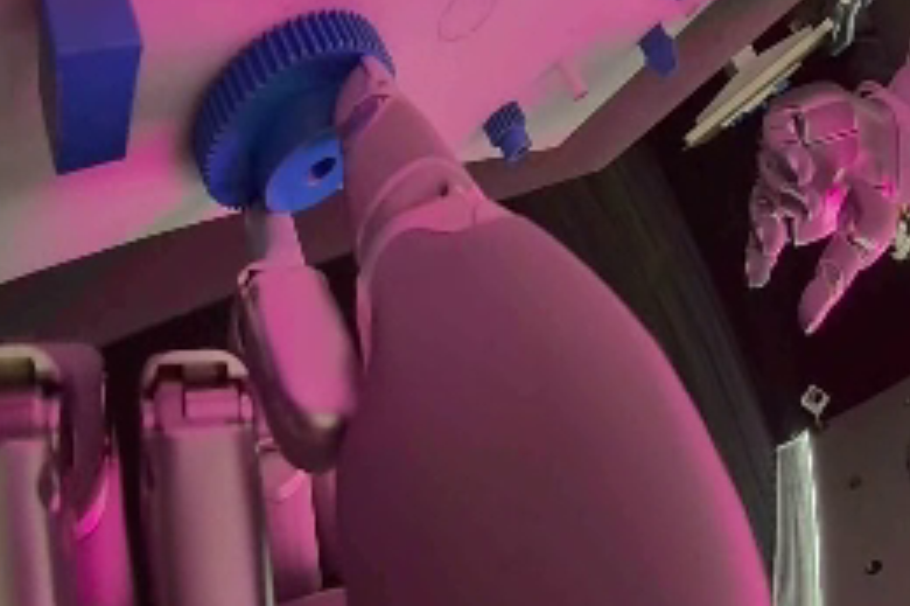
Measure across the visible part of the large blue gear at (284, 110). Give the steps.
True size ~ 5.0 cm
Opposite edges: (245, 205), (327, 12)
Size in pixels = sqrt((327 - 245)**2 + (205 - 12)**2) = 210 px
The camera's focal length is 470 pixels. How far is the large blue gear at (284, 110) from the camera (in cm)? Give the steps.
Distance = focal length * true size / size in pixels = 470 * 5.0 / 210 = 11.2 cm
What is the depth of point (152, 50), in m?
0.087
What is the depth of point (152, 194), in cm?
13.1
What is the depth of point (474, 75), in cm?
18.6
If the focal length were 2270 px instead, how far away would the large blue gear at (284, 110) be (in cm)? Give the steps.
Distance = focal length * true size / size in pixels = 2270 * 5.0 / 210 = 54.0 cm
